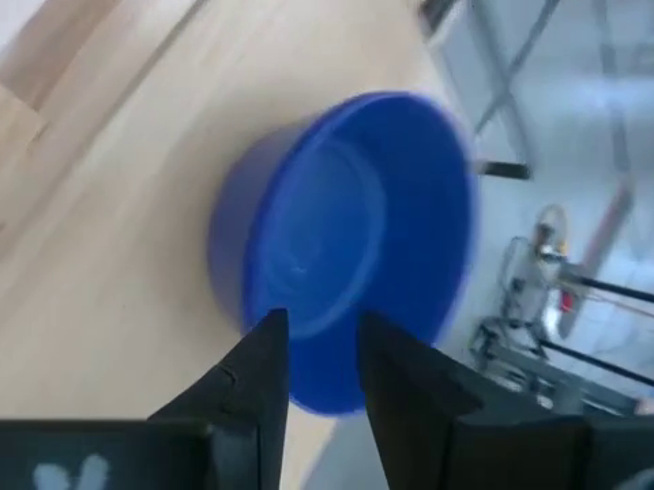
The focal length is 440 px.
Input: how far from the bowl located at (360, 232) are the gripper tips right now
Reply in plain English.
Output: Estimated at 11.2 cm.
